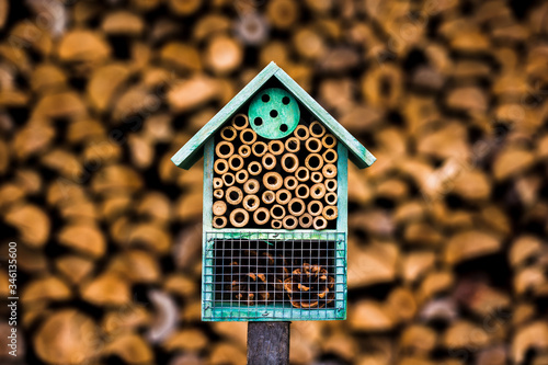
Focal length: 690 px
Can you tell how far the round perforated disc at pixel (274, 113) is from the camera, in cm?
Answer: 70.0 cm.
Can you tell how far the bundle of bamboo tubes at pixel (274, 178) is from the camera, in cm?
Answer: 69.1 cm.
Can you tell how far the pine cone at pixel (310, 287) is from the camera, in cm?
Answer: 69.8 cm.
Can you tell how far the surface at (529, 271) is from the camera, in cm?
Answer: 85.8 cm.
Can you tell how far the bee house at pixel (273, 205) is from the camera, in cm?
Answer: 69.0 cm.
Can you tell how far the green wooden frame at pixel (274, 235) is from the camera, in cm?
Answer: 68.3 cm.
